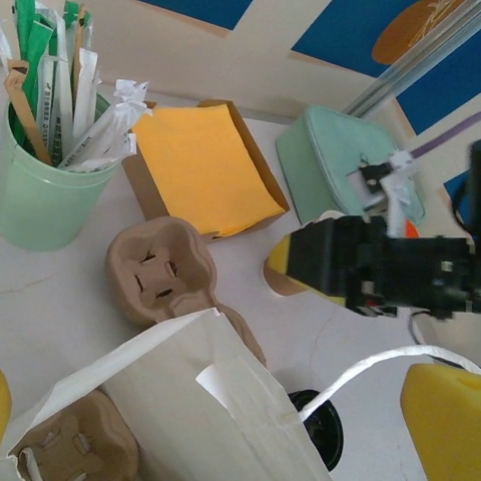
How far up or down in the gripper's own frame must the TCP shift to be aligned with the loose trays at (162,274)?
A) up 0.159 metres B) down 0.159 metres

B) down 0.159 metres

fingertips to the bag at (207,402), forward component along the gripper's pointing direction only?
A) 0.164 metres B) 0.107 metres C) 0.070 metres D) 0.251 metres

B) 0.107 metres

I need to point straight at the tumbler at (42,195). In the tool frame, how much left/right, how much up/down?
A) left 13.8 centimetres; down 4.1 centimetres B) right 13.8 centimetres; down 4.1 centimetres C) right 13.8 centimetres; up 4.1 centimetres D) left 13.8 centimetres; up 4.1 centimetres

A) left 13.8 centimetres; down 4.1 centimetres

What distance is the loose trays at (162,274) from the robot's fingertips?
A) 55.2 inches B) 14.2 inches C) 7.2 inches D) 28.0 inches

B) 14.2 inches

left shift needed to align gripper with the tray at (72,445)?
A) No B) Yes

B) Yes

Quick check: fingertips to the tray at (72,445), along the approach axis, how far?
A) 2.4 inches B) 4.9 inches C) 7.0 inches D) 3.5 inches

C) 7.0 inches

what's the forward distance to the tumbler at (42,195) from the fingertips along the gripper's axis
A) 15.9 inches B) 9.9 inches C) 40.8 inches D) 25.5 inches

B) 9.9 inches

